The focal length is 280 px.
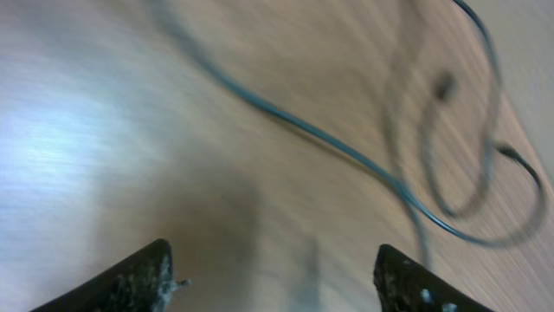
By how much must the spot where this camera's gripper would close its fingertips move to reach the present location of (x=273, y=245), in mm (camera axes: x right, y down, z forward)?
(-1, 12, 48)

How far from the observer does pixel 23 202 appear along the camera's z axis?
98mm

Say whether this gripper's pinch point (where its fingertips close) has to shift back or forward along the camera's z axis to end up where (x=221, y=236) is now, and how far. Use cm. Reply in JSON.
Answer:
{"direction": "forward", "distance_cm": 3.6}

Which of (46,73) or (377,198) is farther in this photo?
(377,198)

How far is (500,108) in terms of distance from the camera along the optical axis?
0.882 feet

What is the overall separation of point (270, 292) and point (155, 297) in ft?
0.229

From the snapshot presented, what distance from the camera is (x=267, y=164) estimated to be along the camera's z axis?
5.73 inches

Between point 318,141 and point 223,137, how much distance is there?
0.056 m

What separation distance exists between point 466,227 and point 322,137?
15.7 centimetres

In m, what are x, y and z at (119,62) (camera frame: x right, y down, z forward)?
(-0.066, -0.039, 0.117)

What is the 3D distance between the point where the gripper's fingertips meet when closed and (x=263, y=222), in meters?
0.047

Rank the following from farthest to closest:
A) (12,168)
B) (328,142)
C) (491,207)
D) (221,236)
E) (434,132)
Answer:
(491,207) > (434,132) > (328,142) > (221,236) > (12,168)

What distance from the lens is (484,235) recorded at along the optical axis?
237 mm

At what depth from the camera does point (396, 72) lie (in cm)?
19.9

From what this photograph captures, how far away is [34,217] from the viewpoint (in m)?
0.099

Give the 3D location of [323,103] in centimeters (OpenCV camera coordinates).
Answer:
(2.7, -3.1, 16.6)

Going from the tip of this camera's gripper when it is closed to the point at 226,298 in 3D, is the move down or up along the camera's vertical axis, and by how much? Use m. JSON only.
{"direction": "down", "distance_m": 0.032}

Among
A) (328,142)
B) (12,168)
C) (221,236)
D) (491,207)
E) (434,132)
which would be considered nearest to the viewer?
(12,168)

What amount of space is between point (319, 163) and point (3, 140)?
0.136 metres

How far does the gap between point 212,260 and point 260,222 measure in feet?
0.094

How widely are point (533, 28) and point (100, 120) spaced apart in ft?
1.030

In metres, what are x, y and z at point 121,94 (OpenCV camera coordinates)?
(-0.065, -0.026, 0.116)

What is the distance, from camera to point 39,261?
99 mm

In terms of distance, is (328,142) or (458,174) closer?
(328,142)

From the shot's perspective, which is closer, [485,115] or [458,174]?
[458,174]

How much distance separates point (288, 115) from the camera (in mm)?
154

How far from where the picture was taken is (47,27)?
0.106m
